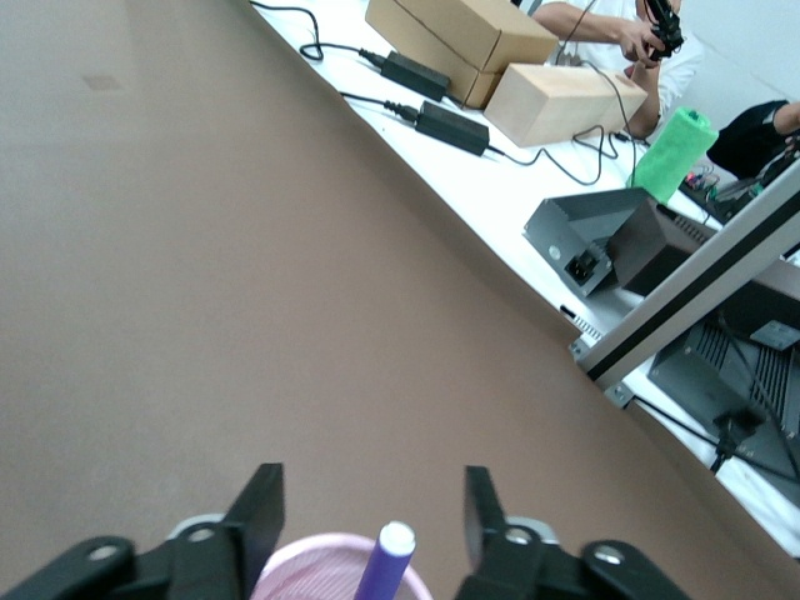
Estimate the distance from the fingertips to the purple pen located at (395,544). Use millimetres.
19 mm

